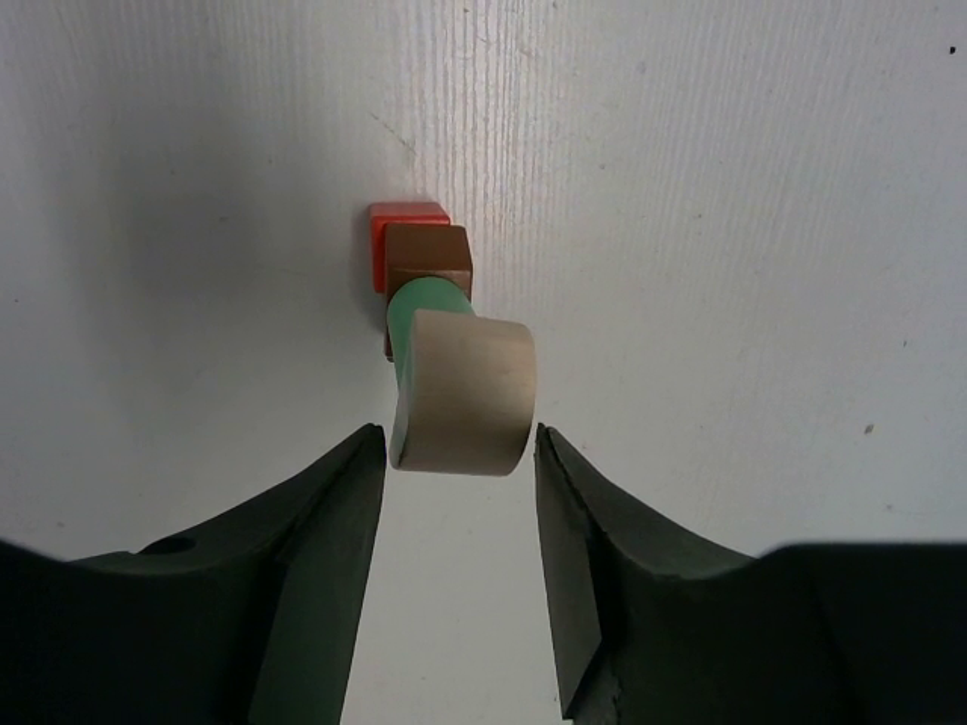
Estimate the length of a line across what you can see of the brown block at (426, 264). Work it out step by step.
Physical size: about 2.9 cm
Edge pixels: (386, 264), (472, 264)
Size in the image = 472 - 386 = 86 px
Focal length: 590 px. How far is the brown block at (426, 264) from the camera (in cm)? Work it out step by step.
Depth = focal length * physical size / size in the image = 590 * 2.9 / 86 = 19.9 cm
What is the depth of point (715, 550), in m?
0.07
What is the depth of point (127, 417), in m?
0.26
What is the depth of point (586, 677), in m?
0.08
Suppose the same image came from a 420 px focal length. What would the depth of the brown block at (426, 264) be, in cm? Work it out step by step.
Depth = focal length * physical size / size in the image = 420 * 2.9 / 86 = 14.2 cm
